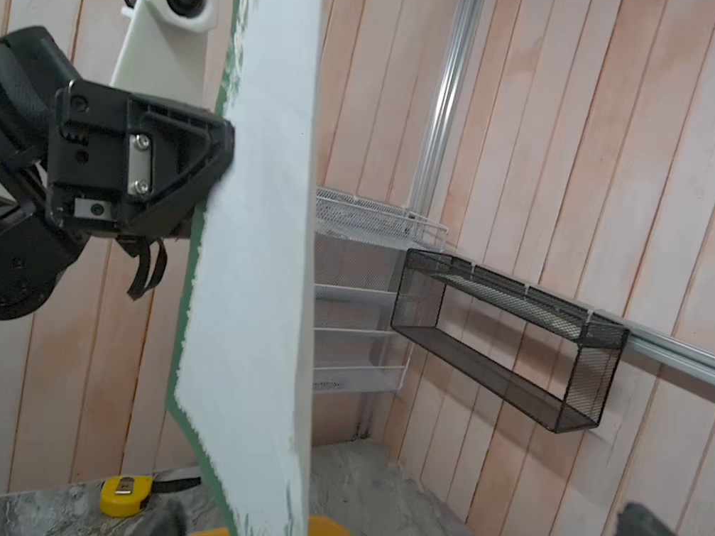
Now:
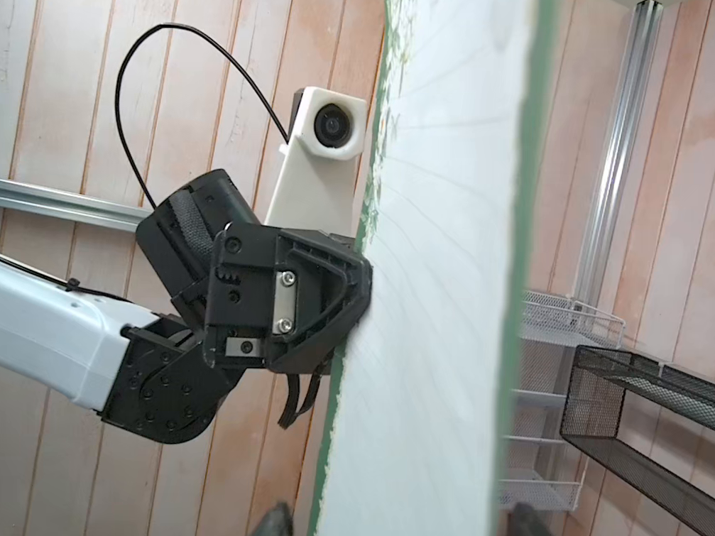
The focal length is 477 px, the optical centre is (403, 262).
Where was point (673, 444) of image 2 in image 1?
[479, 329]
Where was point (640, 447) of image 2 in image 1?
[454, 333]
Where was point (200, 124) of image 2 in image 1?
out of view
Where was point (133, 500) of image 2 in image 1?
out of view
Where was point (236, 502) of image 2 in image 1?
[61, 412]
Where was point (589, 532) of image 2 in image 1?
[411, 406]
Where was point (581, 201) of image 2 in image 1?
[418, 119]
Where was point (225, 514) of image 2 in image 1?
[48, 425]
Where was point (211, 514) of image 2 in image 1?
[30, 426]
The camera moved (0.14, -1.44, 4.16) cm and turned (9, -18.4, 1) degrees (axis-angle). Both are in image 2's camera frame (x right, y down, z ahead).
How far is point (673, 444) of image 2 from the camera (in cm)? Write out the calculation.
Match in image 1: (479, 329)
Lens distortion: small, but non-square pixels can throw off triangulation
Depth by eye ≈ 68.3 cm
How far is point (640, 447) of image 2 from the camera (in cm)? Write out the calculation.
Match in image 1: (454, 333)
Lens distortion: small, but non-square pixels can throw off triangulation
Depth by eye ≈ 72.9 cm
